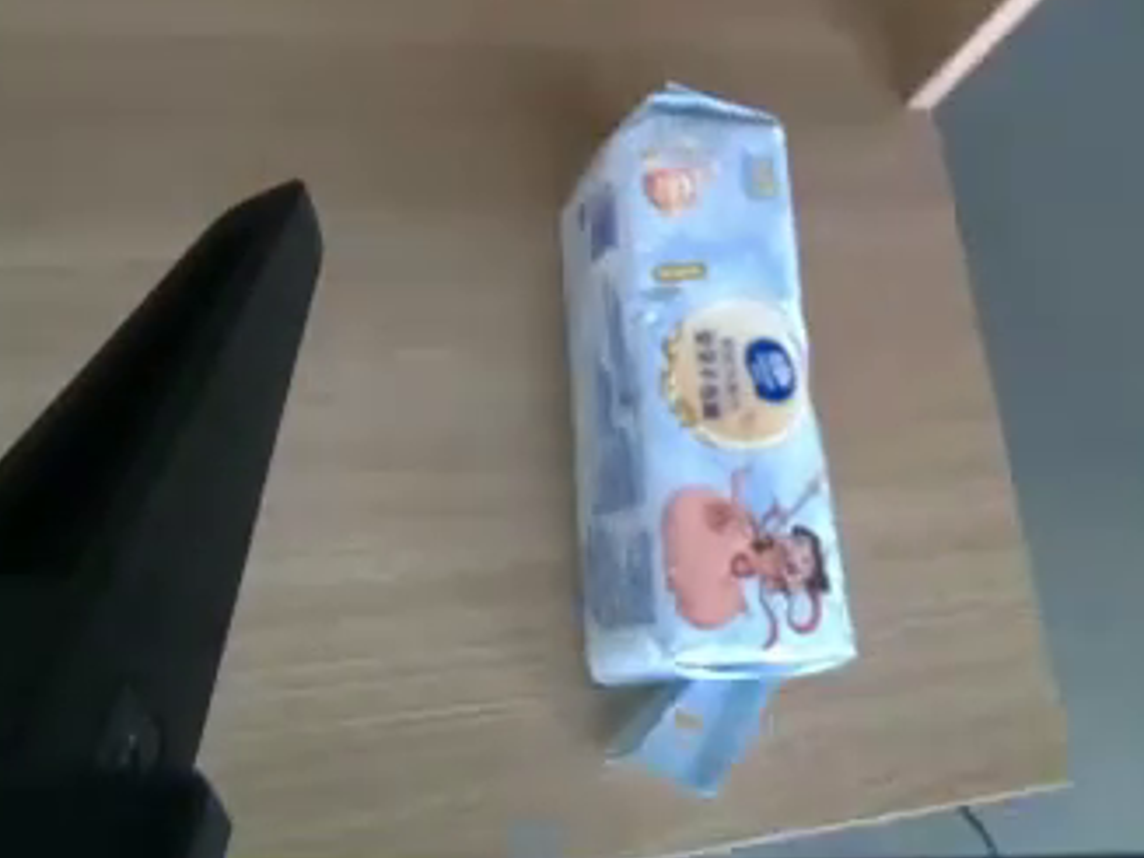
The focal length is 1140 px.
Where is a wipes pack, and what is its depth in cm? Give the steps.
Location: (711, 534)
Edge pixels: (669, 89), (722, 678)
Size in the image = √((722 - 669)² + (678 - 89)²) = 591 px
Actual size ≈ 22.0 cm
Distance = focal length × actual size / size in the image = 1140 × 22.0 / 591 = 42.4 cm
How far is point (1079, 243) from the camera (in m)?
1.48
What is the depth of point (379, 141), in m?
0.52
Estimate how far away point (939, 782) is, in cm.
49.5
